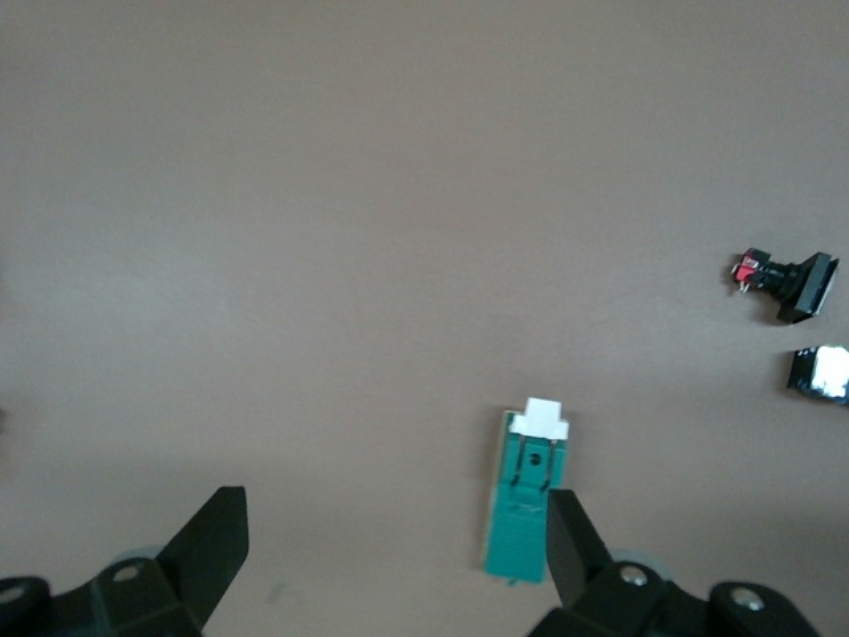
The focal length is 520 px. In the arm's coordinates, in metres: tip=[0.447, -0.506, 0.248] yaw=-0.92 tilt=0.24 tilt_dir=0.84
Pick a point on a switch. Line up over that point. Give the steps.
Switch: at (531, 498)
Where the gripper would land: (432, 447)
Error right in the picture ≈ 0.073 m
Error up in the picture ≈ -0.036 m
Picture right, in the arm's axes = (cos(yaw), sin(yaw)) = (cos(-0.92), sin(-0.92)) = (0.606, -0.796)
Picture up, in the arm's axes = (-sin(yaw), cos(yaw)) = (0.796, 0.606)
Move = error right × picture right + error up × picture up = 0.073 × (0.606, -0.796) + (-0.036) × (0.796, 0.606) = (0.016, -0.080) m
New position = tip + move = (0.447, -0.506) + (0.016, -0.080) = (0.463, -0.586) m
Length of the move = √(0.016² + (-0.080)²) = 0.082 m
Lined up before the move (within 0.02 m)? 0.082 ≥ 0.02, so no
